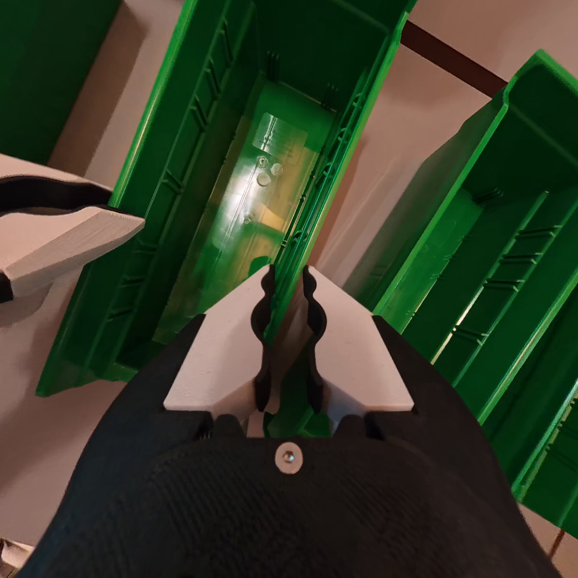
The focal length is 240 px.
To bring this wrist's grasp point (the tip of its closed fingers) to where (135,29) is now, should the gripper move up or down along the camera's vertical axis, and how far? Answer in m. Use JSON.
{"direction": "up", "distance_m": 0.204}

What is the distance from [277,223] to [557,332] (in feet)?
0.76

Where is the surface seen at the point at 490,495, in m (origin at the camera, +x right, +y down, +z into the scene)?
(0.040, 0.041, 0.048)

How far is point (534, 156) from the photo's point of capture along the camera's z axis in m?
0.18

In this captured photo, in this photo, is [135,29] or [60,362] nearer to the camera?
[60,362]

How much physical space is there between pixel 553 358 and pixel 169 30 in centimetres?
39.8

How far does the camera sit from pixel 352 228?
0.24m

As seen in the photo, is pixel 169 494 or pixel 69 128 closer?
pixel 169 494

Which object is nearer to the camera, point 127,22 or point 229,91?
point 229,91

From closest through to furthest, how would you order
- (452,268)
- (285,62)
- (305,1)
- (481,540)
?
(481,540) < (305,1) < (285,62) < (452,268)

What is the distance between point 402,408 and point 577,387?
18.1cm

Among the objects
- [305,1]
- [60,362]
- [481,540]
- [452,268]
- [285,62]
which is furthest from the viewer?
[452,268]

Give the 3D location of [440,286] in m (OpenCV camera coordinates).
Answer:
(0.150, -0.002, 0.239)

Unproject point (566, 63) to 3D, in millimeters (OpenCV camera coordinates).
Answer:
(277, -225, 242)

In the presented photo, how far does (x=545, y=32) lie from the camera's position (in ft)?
0.78

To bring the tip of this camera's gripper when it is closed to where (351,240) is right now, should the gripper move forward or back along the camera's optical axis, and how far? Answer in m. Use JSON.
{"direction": "forward", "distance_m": 0.086}

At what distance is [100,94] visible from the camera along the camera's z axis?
20.6 centimetres

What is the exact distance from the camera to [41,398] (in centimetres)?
22.2

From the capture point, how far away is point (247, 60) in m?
0.18

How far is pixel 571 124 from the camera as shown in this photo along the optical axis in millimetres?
153

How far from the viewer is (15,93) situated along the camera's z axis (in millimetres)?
159

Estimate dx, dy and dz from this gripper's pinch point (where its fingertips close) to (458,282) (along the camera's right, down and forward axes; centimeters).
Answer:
(15.5, 0.8, 7.0)

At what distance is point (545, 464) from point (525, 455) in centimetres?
10.1

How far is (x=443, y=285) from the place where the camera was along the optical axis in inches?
9.27

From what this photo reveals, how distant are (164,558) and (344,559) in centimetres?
2.8

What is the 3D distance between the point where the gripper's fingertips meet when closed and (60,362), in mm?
135

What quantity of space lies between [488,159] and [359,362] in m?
0.23
